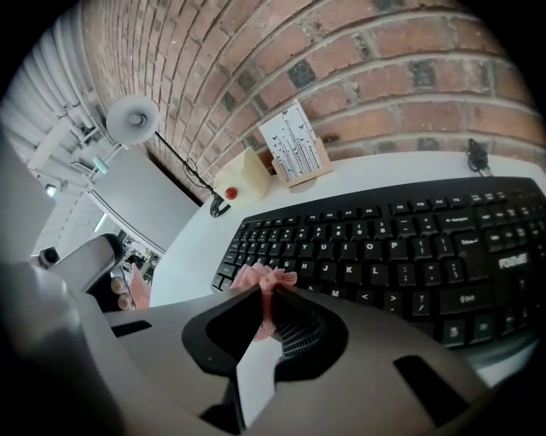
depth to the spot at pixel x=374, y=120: 14.3 cm.
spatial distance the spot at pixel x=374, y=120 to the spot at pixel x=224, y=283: 33.7 cm.
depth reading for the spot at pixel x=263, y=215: 20.6 cm.
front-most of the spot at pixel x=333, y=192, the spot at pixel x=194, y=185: The spot at pixel x=333, y=192.
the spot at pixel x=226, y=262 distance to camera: 18.7 cm.
